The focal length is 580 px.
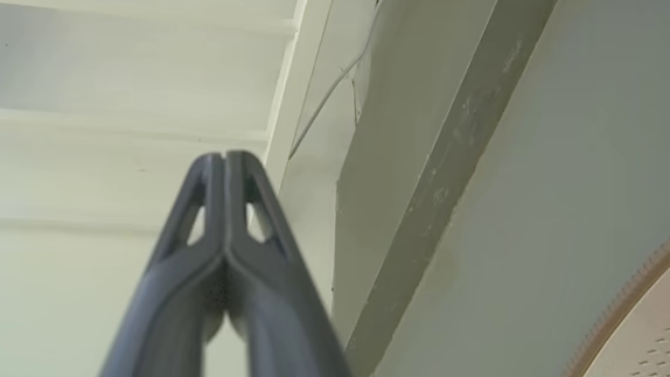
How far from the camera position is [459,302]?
83.4 cm

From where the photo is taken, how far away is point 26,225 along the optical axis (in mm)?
929

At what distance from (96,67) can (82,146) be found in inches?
5.85

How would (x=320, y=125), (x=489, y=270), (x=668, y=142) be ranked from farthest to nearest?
(x=320, y=125) → (x=489, y=270) → (x=668, y=142)

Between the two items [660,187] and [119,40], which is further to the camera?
[119,40]

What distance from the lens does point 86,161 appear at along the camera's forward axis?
38.79 inches

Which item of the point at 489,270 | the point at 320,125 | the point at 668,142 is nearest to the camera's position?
the point at 668,142

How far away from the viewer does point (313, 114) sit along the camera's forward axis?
1.098m

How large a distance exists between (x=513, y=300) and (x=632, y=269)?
167 mm

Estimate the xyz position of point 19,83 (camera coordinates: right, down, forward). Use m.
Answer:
(-0.561, -0.184, 0.925)

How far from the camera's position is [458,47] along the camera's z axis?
75.6 cm

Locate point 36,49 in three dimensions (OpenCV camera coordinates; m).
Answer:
(-0.516, -0.240, 0.903)

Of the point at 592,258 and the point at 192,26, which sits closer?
the point at 592,258

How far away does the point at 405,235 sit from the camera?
37.48 inches

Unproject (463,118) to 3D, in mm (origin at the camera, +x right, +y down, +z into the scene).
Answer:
(170, -96, 820)

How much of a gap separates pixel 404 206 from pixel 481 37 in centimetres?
28.2

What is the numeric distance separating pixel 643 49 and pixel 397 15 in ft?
1.121

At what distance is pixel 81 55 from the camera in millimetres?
938

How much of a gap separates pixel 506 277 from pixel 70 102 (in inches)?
29.94

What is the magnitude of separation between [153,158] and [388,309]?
486mm

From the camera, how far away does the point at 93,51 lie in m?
0.943

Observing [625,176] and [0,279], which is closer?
[625,176]

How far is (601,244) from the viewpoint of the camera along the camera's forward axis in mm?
628
